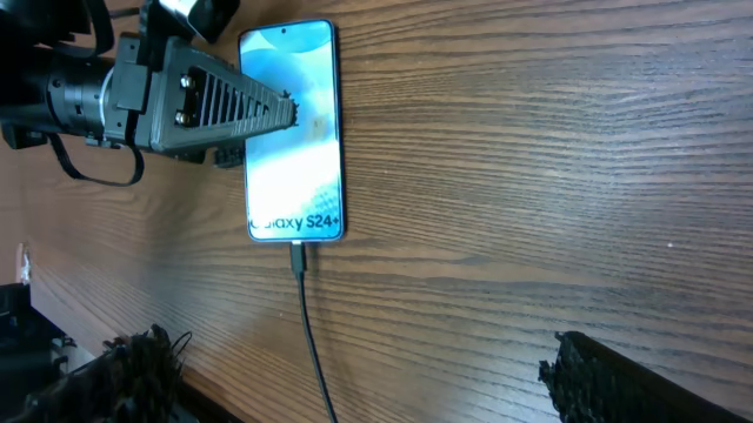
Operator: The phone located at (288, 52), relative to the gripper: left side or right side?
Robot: left
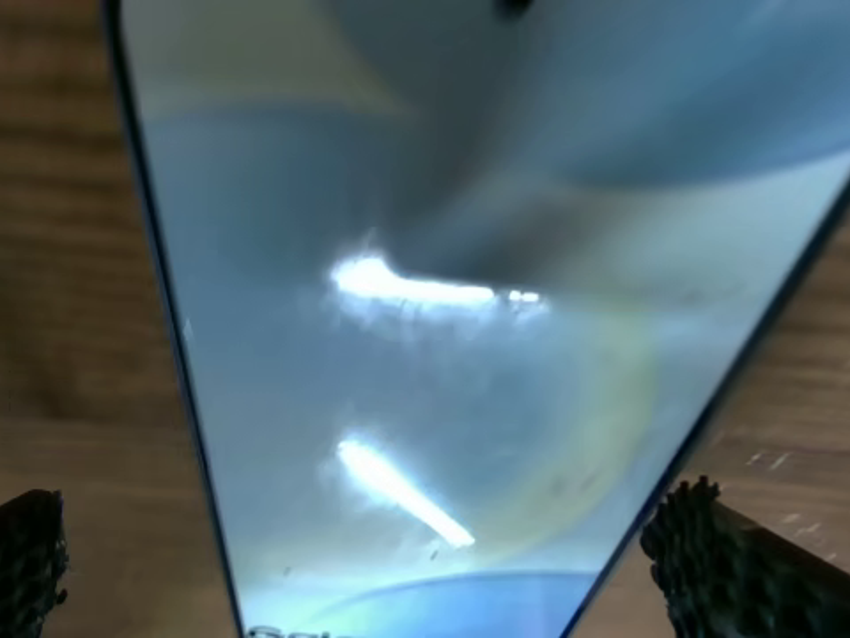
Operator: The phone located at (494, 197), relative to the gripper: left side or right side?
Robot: right
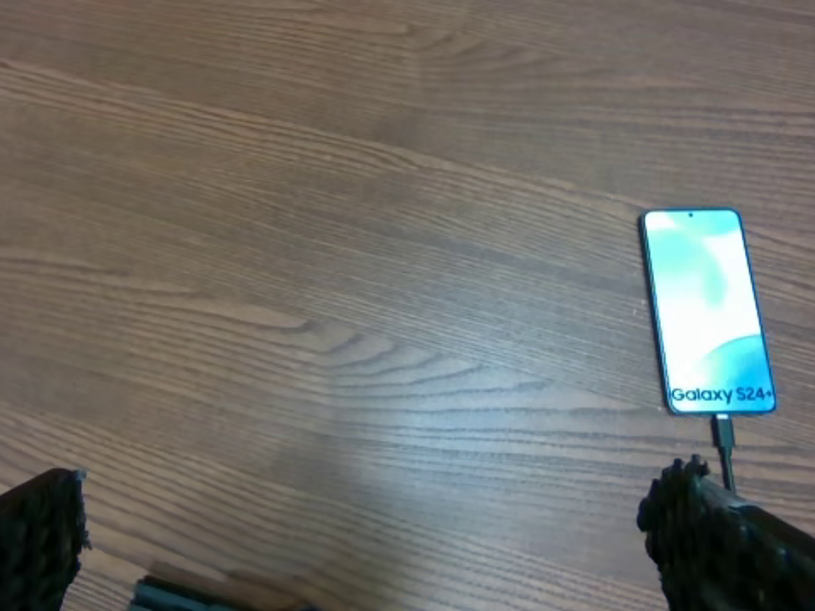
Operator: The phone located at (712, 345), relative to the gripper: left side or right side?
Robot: right
